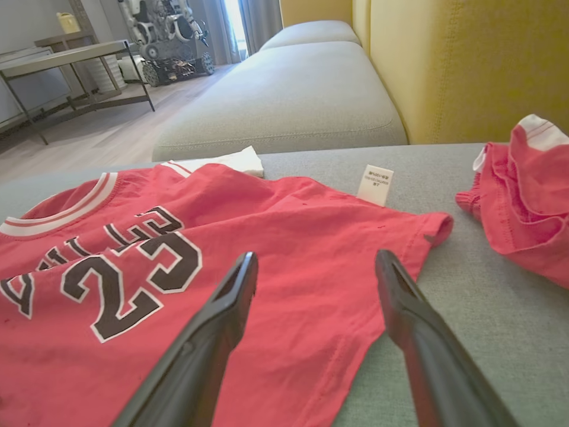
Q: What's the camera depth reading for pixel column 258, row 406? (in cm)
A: 15.1 cm.
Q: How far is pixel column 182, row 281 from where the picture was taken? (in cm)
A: 22.1 cm.
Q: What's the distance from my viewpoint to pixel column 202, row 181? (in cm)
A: 28.4 cm.
